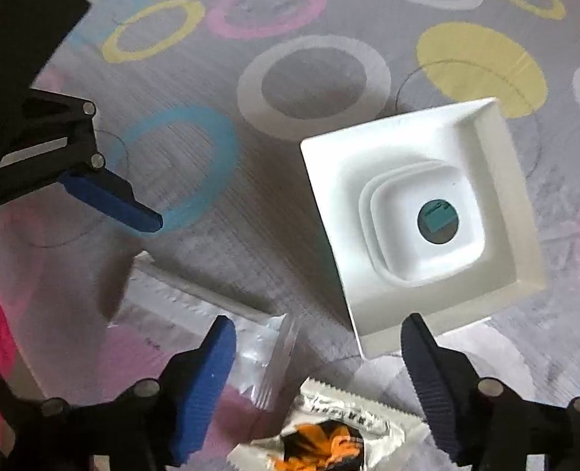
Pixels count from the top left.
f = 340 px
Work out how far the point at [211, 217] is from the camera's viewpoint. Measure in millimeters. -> Around 197 millimeters.
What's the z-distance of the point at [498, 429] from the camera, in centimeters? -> Roughly 5.5 centimeters.
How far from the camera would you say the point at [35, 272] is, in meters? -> Estimated at 0.201 meters.
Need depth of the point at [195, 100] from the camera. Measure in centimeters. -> Close to 23.0 centimeters.
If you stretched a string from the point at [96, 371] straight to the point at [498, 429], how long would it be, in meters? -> Straight line: 0.205 meters.
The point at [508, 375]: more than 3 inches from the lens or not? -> Yes.
